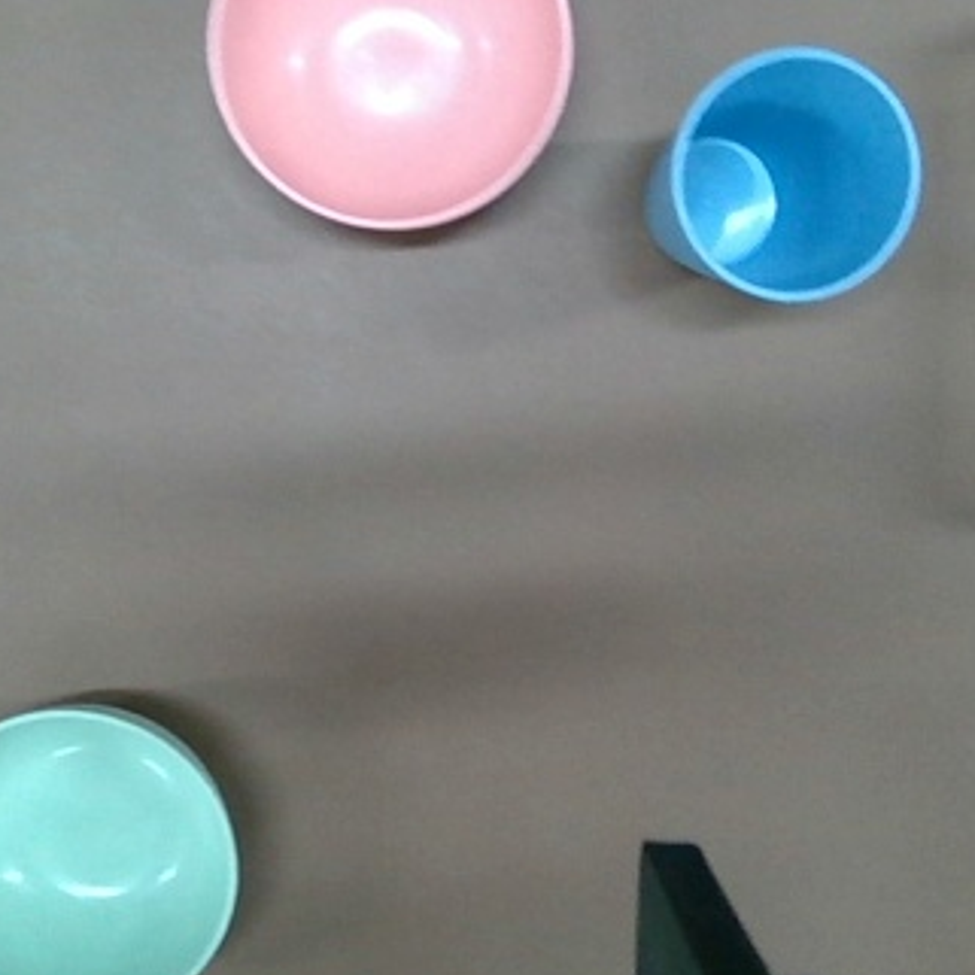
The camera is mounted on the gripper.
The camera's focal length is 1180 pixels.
To line the hand up with the bowl at (x=390, y=41), how far left or right, and how far up or down? A rough figure will do. -> right: 1 in, then up: 7 in
What is the remaining forward travel for the fingers to reach the bowl at (x=390, y=41)? A rough figure will do. -> 13 in
